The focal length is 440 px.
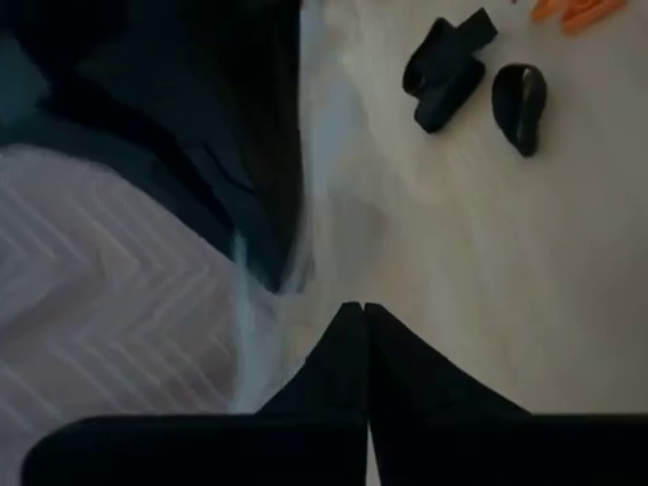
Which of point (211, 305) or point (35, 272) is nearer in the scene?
point (35, 272)

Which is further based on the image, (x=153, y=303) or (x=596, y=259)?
(x=153, y=303)

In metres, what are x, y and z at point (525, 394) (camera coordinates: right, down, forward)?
(0.106, 0.080, 0.226)

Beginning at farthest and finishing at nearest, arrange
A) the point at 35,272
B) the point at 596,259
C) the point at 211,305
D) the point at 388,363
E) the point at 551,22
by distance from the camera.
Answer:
the point at 211,305 > the point at 35,272 > the point at 551,22 > the point at 596,259 > the point at 388,363

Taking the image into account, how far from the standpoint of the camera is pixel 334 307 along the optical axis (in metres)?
0.37

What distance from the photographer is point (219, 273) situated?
44.86 inches

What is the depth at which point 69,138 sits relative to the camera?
0.327 ft

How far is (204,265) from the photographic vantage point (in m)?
1.13

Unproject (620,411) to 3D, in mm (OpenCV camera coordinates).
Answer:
(133, 75, 191)

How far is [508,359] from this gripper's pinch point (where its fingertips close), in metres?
0.16

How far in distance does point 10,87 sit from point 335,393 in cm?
8.9

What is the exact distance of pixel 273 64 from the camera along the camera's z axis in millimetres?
99

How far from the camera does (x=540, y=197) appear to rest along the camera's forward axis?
0.794ft

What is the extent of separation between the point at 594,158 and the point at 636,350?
9.7 cm

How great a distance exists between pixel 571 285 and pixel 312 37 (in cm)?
40.5

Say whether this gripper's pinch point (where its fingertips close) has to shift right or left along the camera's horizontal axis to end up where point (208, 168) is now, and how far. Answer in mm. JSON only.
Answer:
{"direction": "left", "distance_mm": 39}

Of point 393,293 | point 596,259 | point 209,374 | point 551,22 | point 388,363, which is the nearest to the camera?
point 388,363

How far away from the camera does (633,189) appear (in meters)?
0.21

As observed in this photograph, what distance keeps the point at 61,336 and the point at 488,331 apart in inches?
34.71

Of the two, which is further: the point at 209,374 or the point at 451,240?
the point at 209,374

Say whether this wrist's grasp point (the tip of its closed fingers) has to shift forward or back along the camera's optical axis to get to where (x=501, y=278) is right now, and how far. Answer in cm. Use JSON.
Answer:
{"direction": "forward", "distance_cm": 14.2}

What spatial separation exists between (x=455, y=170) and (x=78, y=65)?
9.87 inches

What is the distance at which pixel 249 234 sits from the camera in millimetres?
116

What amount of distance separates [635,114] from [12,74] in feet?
0.82

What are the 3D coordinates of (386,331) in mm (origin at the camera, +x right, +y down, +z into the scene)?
(13, 18, 87)

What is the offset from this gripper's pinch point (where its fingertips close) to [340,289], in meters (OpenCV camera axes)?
(0.003, 0.019, 0.256)

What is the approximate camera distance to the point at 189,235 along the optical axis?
44.95 inches
